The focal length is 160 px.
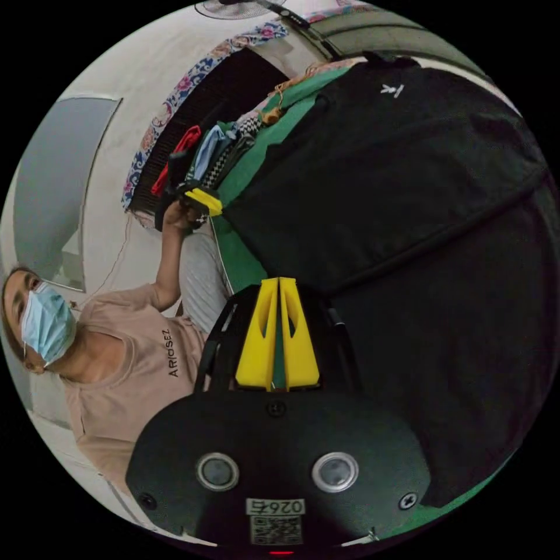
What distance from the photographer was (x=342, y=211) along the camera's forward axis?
0.192m

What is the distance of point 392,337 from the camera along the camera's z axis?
137 millimetres

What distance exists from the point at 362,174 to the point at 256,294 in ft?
0.694

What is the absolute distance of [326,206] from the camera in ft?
0.684

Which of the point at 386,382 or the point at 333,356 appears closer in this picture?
the point at 333,356

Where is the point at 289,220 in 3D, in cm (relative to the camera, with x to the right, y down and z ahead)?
(1.3, -10.2, 24.9)

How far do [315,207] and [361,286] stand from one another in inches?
5.22

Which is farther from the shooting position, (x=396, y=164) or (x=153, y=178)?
(x=153, y=178)

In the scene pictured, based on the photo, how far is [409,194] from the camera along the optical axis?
0.442 ft

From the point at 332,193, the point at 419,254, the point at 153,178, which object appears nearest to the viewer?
the point at 419,254

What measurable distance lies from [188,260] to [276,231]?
0.304 meters

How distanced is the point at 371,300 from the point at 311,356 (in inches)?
4.85

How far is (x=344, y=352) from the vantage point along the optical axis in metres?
0.069

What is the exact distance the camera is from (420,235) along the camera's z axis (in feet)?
0.413

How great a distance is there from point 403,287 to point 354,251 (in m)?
0.068

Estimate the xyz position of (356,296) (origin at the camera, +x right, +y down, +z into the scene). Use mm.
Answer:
(83, 13, 170)

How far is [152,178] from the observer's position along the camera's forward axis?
2.577 feet

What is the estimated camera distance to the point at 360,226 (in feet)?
0.567

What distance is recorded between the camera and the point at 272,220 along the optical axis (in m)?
0.271

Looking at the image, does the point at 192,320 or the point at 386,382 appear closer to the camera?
the point at 386,382

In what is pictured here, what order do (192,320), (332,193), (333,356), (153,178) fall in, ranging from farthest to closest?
(153,178), (192,320), (332,193), (333,356)

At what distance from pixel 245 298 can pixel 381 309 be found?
13.6cm

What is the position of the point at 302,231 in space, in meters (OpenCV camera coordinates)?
(0.031, -0.076, 0.228)
